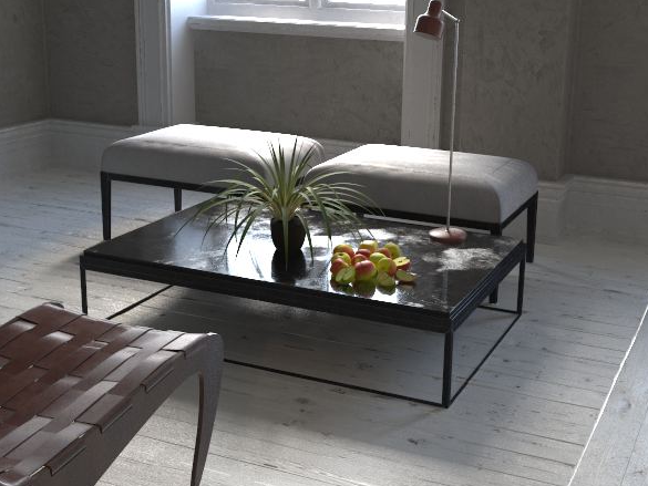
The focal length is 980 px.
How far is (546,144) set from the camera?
435cm

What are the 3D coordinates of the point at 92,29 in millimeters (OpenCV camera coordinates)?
(-1295, -1198, 5505)

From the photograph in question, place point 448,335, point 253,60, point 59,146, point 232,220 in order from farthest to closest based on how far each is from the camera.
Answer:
1. point 59,146
2. point 253,60
3. point 232,220
4. point 448,335

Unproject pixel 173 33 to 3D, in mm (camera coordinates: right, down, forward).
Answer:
(-814, -1133, 5304)

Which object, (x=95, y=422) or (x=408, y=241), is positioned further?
(x=408, y=241)

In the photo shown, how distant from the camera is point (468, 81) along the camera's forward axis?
4434 millimetres

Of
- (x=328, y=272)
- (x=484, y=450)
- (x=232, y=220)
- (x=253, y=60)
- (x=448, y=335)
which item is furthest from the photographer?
(x=253, y=60)

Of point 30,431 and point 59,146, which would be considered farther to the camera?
point 59,146

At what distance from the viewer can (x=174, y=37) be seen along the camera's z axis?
532 centimetres

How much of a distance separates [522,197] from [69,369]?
7.00ft

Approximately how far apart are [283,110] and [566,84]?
168 centimetres

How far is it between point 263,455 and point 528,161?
2.31 metres

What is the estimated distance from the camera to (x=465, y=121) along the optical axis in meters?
4.49

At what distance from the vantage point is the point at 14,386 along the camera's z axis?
2.22m

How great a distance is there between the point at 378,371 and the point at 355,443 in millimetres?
472

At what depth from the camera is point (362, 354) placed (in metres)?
3.23

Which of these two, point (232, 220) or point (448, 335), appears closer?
point (448, 335)

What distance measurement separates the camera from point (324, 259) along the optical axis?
3242 millimetres

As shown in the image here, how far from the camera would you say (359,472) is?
251 cm

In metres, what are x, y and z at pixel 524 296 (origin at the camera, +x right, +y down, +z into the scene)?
(0.78, 0.21, 3.78)

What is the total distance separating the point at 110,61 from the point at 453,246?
2866 millimetres

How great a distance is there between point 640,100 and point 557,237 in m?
0.72

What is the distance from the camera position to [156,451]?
2613 mm
